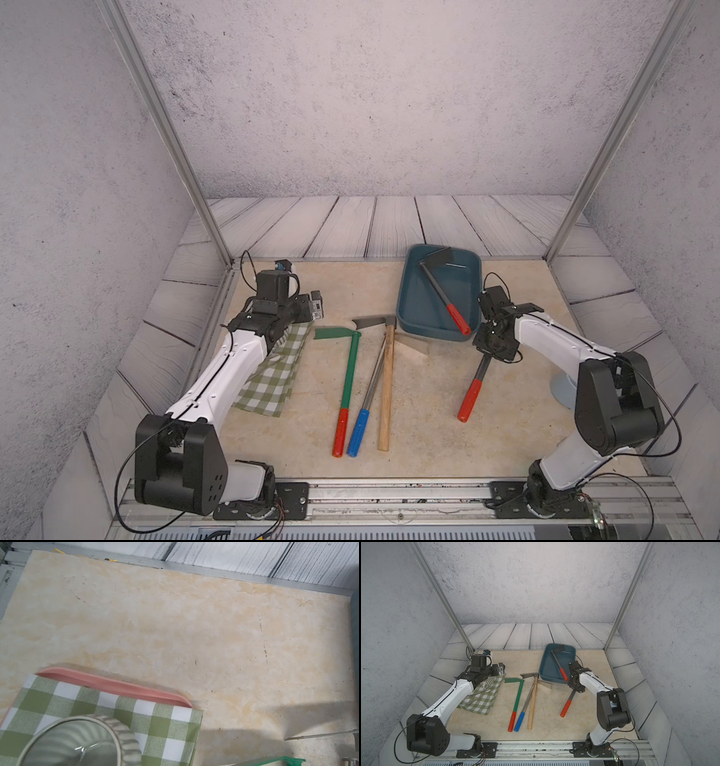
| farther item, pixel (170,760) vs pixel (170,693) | pixel (170,693) |
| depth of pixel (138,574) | 407 mm |
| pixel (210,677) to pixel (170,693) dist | 67 mm |
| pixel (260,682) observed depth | 311 mm |
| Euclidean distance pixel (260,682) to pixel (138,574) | 286 mm |
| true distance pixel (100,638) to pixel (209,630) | 172 mm |
